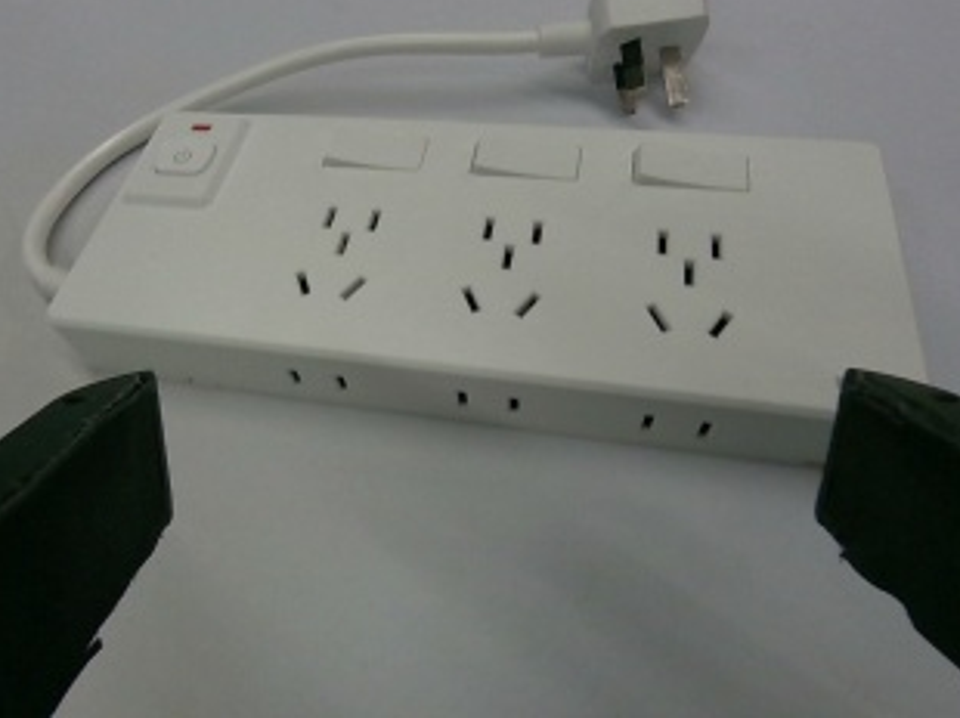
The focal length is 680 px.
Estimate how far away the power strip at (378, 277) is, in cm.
17.3
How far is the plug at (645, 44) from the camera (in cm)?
23.1
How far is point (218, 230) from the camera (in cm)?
18.9
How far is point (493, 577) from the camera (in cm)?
15.3
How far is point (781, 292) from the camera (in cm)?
15.8
